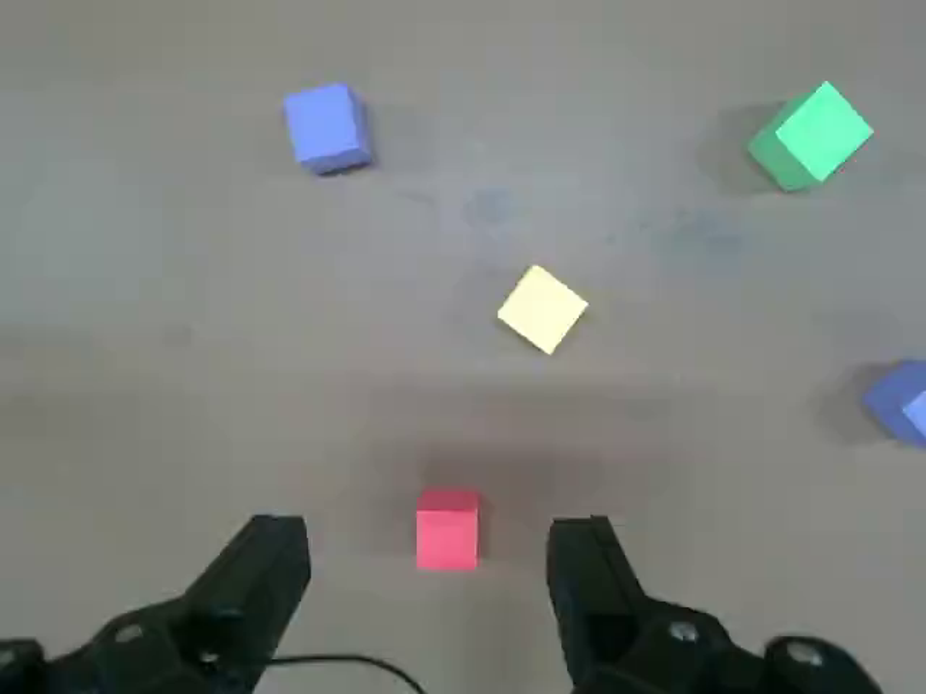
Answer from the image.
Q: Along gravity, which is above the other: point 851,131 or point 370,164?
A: Point 851,131.
